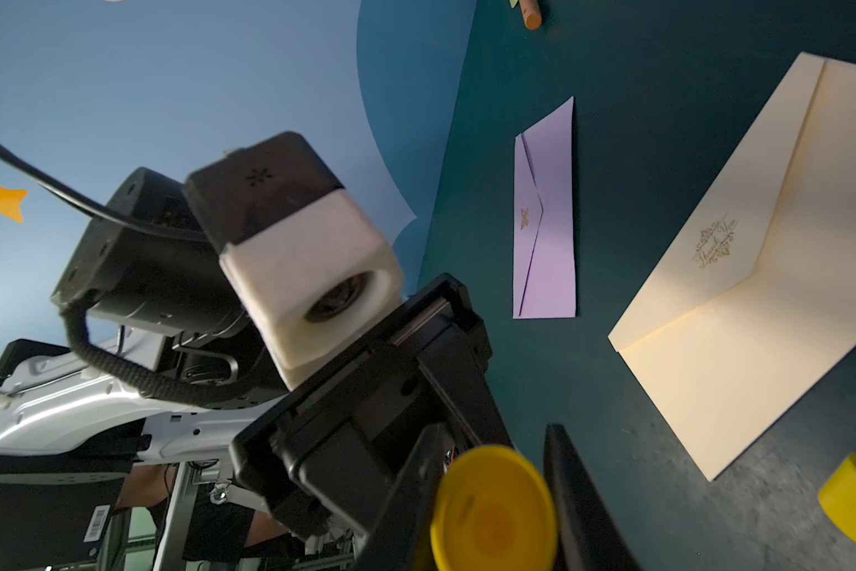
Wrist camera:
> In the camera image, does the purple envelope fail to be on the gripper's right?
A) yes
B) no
B
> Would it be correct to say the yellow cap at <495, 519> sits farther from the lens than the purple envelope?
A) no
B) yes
A
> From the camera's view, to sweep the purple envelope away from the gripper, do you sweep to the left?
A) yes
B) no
B
